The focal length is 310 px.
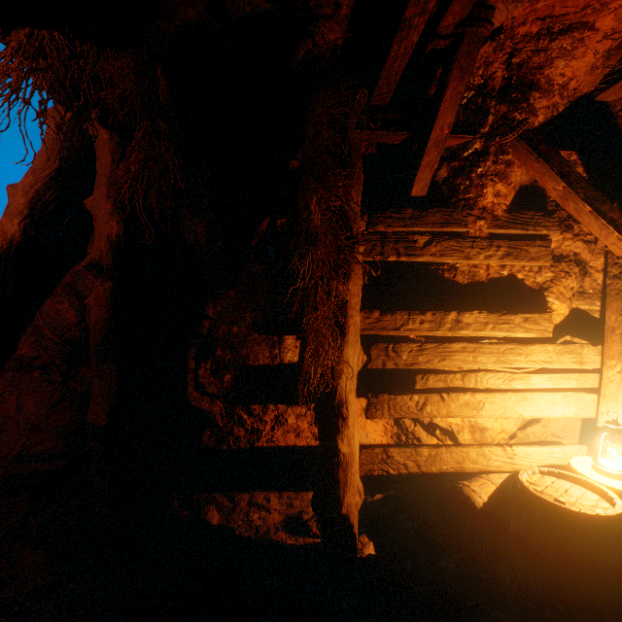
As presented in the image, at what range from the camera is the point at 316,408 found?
274 centimetres

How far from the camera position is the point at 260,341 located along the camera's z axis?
3.21 metres

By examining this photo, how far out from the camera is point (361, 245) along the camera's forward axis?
2535mm

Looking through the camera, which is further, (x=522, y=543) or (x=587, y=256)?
(x=587, y=256)

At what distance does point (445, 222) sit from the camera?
9.68 feet

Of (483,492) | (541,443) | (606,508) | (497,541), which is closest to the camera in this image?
(606,508)

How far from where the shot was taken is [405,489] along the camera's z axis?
3.58 meters

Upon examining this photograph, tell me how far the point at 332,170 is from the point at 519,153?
1660 mm

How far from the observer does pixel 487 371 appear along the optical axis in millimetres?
3035

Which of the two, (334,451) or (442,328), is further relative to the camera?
(442,328)

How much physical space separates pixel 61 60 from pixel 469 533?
4.81 metres

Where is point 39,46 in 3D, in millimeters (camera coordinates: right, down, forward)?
(-1686, -1644, 1931)

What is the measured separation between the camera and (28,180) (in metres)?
2.69

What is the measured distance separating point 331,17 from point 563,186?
2250 mm

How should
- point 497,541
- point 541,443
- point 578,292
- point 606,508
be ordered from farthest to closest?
point 541,443, point 578,292, point 497,541, point 606,508

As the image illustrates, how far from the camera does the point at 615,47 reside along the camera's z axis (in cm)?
224

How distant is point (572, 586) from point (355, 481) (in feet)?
4.92

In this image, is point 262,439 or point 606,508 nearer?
point 606,508

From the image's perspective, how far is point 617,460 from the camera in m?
2.51

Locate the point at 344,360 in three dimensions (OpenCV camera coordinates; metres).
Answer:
(0.28, 0.40, 2.56)

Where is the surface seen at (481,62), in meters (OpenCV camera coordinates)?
(1.29, -1.88, 2.36)

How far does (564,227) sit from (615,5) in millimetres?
1650

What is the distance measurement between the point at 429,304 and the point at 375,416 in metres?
1.25
